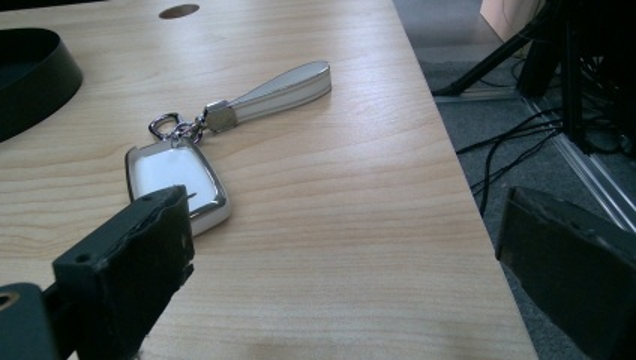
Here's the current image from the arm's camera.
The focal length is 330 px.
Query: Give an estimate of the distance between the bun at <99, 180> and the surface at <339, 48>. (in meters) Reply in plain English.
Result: I can't see the bun here.
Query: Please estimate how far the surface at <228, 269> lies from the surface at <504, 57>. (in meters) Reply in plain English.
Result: I'd say 1.371 m.
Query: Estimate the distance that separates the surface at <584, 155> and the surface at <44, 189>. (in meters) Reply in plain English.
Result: Roughly 1.313 m.
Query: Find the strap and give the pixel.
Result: <281, 89>
